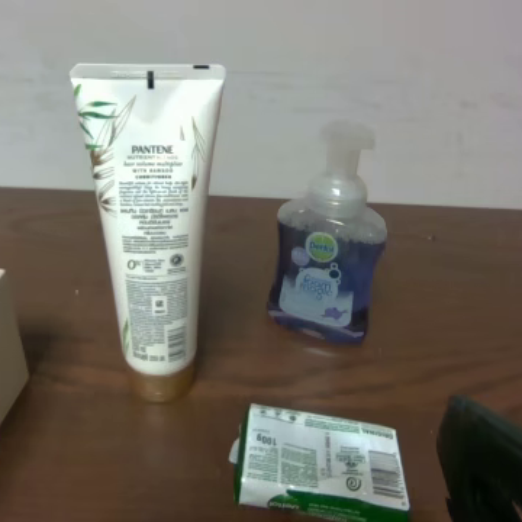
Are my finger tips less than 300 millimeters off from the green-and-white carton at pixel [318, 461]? yes
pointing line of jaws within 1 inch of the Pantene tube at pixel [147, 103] no
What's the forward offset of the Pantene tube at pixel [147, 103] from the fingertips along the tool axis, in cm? Projected onto the approach axis, the distance from the fingertips to the Pantene tube at pixel [147, 103] comes to 17.2 centimeters.
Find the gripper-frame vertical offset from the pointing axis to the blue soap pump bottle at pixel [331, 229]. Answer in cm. For the arm to point straight at the blue soap pump bottle at pixel [331, 229], its up/down shift in the tool frame is 4.6 centimeters down.
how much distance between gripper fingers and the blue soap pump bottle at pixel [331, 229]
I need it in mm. Right now, the blue soap pump bottle at pixel [331, 229] is 254 millimeters from the gripper tips.
